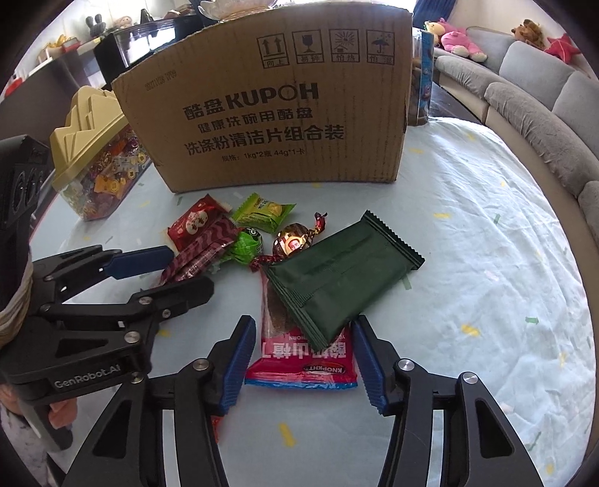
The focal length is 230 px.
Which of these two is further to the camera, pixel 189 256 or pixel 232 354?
pixel 189 256

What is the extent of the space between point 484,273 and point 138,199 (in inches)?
14.64

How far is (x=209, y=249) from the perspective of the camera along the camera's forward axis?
0.145 metres

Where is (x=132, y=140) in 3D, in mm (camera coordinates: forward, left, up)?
(244, 257, 178)

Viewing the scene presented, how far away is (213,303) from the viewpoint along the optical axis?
0.480 feet

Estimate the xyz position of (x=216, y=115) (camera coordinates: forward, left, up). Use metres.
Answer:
(0.140, 0.065, 0.107)

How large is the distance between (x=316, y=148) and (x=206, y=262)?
11.6cm

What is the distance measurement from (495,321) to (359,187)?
0.152 m

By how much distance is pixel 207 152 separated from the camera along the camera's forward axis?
0.565 ft

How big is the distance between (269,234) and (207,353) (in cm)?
9.6

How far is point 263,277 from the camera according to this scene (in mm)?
144

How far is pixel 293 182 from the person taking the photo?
7.86 inches

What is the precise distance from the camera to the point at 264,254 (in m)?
0.162

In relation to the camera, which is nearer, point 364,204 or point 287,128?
point 287,128

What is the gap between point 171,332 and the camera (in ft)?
0.451

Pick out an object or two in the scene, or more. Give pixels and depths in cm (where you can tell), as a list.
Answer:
- candy jar (97,168)
- green packet (337,277): 12.2 cm
- red packet (305,359): 10.4 cm

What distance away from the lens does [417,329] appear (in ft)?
0.390
